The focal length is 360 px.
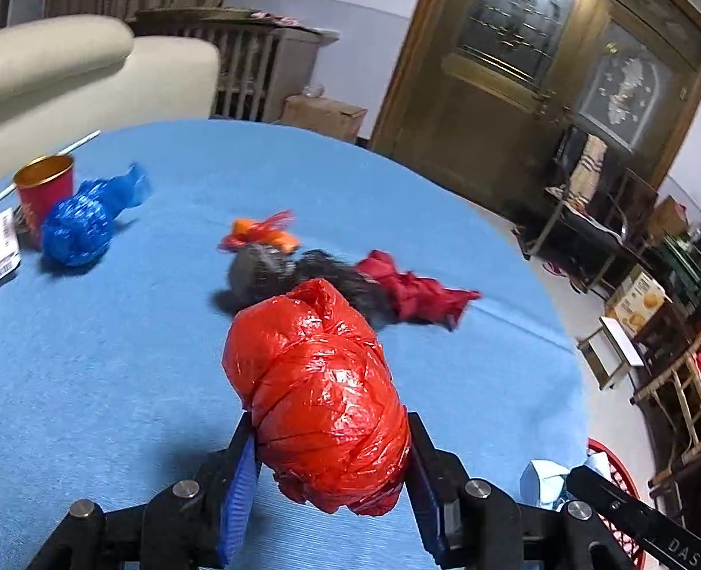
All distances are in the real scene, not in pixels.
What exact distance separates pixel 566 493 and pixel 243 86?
2237mm

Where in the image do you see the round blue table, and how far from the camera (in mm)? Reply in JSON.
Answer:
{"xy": [95, 368], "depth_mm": 202}

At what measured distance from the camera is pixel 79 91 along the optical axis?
437 millimetres

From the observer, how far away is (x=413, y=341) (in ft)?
1.035

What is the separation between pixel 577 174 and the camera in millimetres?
2054

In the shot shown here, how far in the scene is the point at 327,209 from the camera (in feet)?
1.508

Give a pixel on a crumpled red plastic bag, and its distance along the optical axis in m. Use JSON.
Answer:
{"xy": [321, 396], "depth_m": 0.090}

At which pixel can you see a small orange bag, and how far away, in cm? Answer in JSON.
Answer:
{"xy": [265, 231], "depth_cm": 33.1}

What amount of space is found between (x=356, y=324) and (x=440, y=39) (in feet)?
8.645

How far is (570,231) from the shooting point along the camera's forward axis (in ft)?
7.757

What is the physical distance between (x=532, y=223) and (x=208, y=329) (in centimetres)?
276.3

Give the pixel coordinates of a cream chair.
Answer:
(9, 84)

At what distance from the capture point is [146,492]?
154 millimetres

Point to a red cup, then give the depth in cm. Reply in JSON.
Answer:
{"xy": [43, 193], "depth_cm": 22.6}

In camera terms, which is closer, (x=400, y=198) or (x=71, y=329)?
(x=71, y=329)

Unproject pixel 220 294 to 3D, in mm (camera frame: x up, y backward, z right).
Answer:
(-7, -292, -111)

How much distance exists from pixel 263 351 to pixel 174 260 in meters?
0.253

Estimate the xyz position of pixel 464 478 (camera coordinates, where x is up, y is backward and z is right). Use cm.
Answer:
(-4.7, -7.6, 2.9)

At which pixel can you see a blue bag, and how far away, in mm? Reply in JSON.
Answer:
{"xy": [81, 222], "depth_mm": 237}

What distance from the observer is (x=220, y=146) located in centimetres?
54.8

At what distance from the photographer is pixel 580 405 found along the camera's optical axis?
1.051ft

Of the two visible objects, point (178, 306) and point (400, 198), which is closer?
point (178, 306)
